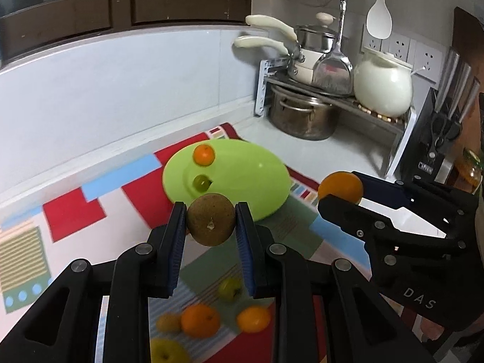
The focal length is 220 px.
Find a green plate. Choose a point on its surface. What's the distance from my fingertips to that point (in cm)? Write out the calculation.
Where the fingertips would meet: pixel (210, 209), depth ≈ 13.1 cm
Green plate: pixel (247, 173), depth ≈ 39.8 cm
Ahead = object depth − fingertip depth = 39.8 − 13.1 = 26.7 cm
Right of the fingertips ≈ 6.8 cm
Down from the fingertips ≈ 0.5 cm
Total distance = √(ahead² + right² + down²) = √(26.7² + 6.8² + 0.5²) = 27.6 cm
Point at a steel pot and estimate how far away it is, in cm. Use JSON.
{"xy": [302, 117], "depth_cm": 48.2}
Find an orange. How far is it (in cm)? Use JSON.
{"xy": [199, 319], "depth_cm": 16.5}
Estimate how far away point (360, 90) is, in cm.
37.0
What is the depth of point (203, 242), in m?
0.108
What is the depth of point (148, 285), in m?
0.065
